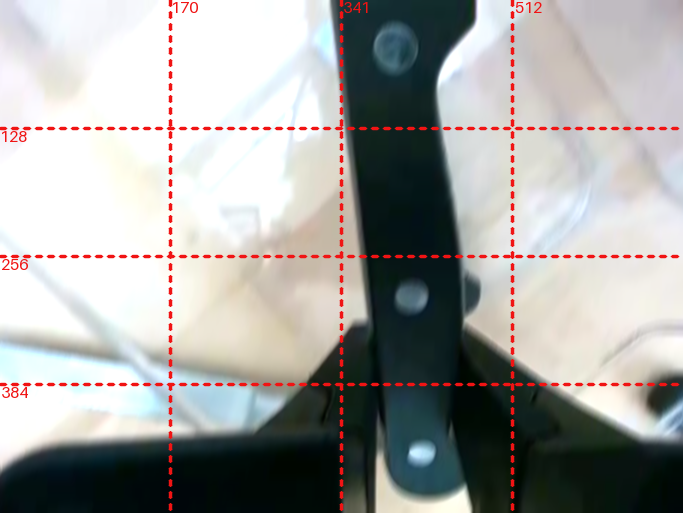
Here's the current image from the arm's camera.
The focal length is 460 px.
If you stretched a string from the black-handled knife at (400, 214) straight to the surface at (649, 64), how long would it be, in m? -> 0.166 m
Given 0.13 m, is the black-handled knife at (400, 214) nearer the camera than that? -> yes
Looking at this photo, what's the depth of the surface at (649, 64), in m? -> 0.176 m
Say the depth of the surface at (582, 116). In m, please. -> 0.179 m
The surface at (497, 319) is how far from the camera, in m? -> 0.196 m
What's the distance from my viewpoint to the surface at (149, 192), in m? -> 0.178 m
